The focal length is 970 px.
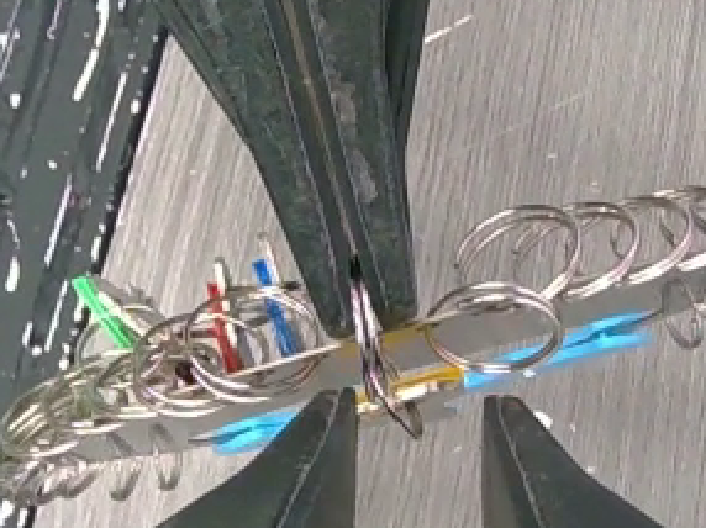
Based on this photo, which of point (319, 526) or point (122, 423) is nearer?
point (319, 526)

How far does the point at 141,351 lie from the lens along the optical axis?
7.08 inches

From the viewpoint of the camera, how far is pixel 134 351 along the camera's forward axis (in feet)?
0.59

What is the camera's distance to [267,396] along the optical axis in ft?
0.55

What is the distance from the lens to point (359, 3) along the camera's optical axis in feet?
0.41

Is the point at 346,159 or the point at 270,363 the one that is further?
the point at 270,363

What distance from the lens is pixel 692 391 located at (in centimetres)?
40.0

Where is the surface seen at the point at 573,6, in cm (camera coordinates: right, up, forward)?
(10.1, 11.7, 43.9)

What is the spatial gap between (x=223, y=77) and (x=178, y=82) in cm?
30.9

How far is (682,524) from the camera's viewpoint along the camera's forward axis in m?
0.39

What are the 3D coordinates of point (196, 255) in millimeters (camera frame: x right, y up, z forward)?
(-64, 3, 410)

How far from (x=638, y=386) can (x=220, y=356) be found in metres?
0.27

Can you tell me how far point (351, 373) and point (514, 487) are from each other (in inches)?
2.26

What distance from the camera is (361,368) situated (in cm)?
15.3

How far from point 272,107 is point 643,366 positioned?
310 mm

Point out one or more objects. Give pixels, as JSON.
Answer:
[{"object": "keys", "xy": [186, 314]}, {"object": "keyring", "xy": [643, 252]}]

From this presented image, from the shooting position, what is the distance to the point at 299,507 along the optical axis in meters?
0.10

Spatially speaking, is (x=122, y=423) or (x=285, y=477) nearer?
(x=285, y=477)
